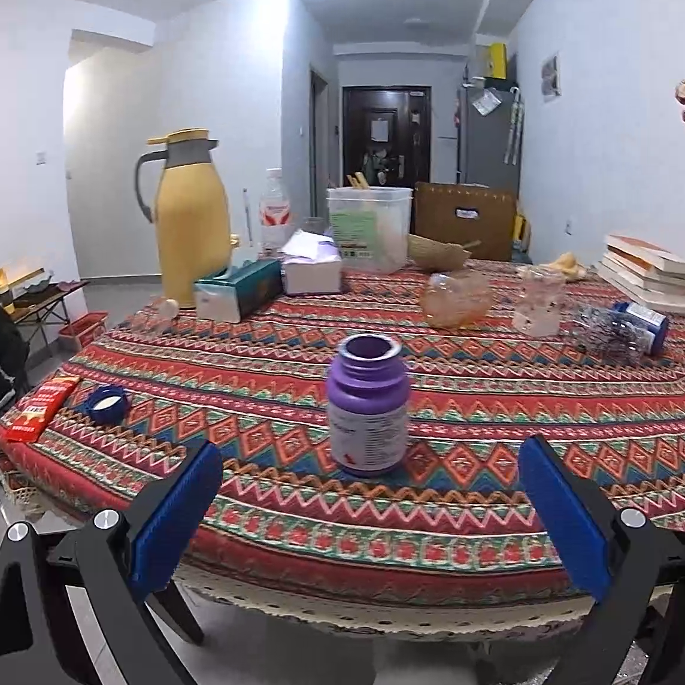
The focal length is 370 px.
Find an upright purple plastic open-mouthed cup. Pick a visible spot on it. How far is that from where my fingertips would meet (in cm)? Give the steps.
Where the fingertips would meet: at (367, 434), depth ≈ 13.1 cm
Upright purple plastic open-mouthed cup: at (369, 409), depth ≈ 24.3 cm
Ahead = object depth - fingertip depth = 24.3 - 13.1 = 11.2 cm
Right of the fingertips ≈ 0.1 cm
Down from the fingertips ≈ 1.3 cm
Total distance = √(ahead² + right² + down²) = √(11.2² + 0.1² + 1.3²) = 11.3 cm
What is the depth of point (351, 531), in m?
0.225
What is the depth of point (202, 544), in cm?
21.4
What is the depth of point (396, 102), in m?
4.136
